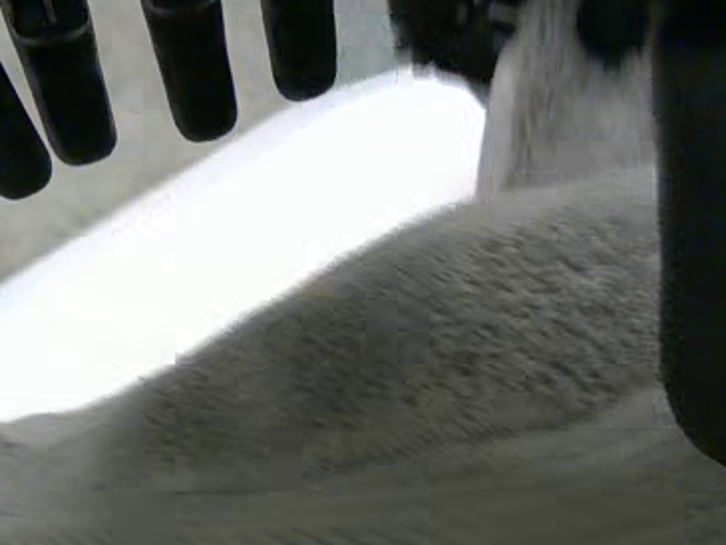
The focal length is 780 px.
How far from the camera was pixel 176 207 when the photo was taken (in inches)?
26.80

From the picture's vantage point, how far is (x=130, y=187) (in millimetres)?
787

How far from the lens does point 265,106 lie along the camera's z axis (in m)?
0.932

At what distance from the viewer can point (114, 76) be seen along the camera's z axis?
78.3 cm

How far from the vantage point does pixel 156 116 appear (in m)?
0.817

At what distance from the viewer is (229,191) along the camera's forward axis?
0.653m

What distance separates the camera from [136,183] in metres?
0.791
